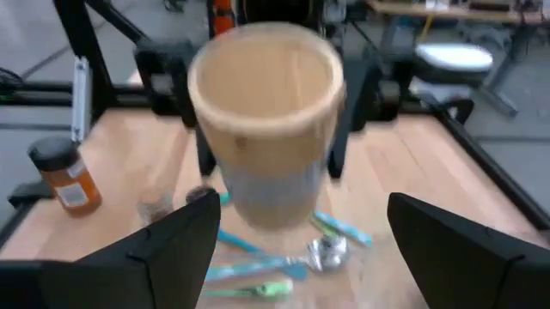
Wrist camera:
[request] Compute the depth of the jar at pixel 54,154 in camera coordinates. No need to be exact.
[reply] 315 millimeters
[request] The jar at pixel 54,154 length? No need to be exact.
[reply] 110 millimeters
